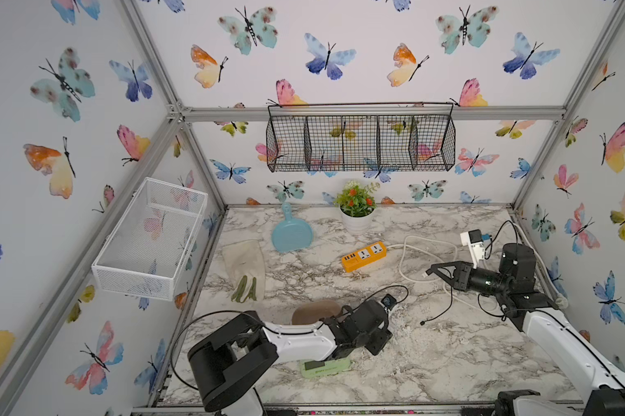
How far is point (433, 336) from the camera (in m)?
0.90
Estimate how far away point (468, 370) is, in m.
0.84
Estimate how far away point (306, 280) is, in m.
1.02
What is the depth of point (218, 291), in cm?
99.8
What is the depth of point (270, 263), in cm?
105.9
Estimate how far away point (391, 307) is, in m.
0.79
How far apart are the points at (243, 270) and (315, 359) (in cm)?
52.8
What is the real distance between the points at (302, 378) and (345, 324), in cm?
24.8
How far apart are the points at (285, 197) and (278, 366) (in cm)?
65.2
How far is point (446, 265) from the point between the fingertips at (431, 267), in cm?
4.0
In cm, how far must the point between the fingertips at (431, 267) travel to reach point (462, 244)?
9.6
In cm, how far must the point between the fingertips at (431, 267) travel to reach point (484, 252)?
13.1
